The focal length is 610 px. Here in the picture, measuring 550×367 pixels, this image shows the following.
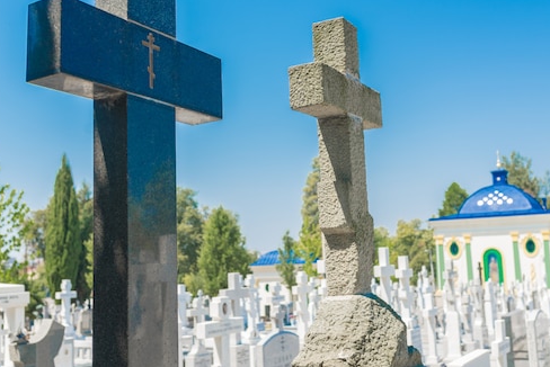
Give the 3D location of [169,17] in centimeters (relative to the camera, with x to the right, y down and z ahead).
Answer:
(-67, -105, 388)

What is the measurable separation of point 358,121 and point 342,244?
835 millimetres

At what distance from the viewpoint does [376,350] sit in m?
3.48

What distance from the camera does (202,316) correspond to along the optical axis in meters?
16.7

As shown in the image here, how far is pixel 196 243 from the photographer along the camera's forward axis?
4821cm

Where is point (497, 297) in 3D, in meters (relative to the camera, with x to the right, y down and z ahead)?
(7.92, 4.07, 21.79)

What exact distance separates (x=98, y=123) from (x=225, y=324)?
7019mm

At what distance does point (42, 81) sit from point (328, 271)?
6.55ft

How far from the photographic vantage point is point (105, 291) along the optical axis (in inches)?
131

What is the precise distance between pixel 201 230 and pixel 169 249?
4656cm

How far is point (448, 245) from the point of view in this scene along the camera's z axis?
37.4 meters

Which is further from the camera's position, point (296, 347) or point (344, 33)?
point (296, 347)

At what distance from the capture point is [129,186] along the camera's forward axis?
3383 mm

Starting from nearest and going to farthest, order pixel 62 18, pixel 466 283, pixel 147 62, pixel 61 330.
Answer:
pixel 62 18 → pixel 147 62 → pixel 61 330 → pixel 466 283

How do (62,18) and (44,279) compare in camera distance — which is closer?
(62,18)

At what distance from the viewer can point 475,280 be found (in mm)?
25332

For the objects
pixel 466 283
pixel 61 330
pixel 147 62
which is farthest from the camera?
pixel 466 283

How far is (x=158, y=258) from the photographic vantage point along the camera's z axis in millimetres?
3510

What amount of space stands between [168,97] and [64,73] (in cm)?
80

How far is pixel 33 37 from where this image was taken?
3.11 metres

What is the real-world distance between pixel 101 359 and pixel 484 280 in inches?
1403

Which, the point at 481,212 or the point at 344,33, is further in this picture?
the point at 481,212

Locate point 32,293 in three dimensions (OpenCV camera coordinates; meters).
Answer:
(-10.69, 4.84, 27.19)
